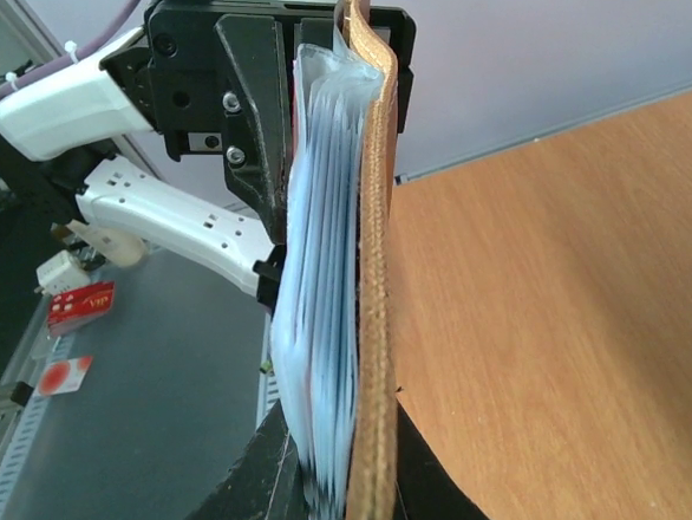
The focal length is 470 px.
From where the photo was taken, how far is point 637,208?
519 mm

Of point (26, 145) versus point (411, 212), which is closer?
point (26, 145)

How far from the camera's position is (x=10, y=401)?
0.637 m

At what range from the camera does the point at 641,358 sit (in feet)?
1.366

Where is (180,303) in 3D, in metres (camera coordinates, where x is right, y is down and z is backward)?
(-0.245, 0.063, -0.678)

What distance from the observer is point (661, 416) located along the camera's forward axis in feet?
1.255

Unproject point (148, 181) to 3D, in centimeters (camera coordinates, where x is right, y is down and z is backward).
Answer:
(-19.6, -7.8, -45.3)

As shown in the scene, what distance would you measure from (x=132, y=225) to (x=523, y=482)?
41.9 cm

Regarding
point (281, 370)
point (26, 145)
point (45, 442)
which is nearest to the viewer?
point (281, 370)

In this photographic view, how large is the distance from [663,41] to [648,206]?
0.285m

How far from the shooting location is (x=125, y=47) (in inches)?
11.09

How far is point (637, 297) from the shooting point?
454 mm

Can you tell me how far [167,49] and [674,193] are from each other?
55.3 centimetres

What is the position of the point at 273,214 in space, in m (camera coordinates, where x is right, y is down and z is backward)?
(-0.019, -0.012, -0.122)

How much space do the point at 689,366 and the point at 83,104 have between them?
1.725 ft

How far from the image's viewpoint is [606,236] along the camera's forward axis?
1.669 ft

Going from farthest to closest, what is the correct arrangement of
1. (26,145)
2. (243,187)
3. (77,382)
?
(77,382) → (26,145) → (243,187)

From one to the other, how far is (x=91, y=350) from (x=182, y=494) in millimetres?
305

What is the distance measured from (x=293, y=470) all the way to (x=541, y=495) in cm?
38.0

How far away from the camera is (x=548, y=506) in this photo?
0.369 meters

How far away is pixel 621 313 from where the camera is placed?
44.9 cm

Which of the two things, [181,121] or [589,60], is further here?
[589,60]

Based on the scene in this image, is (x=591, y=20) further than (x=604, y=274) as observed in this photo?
Yes
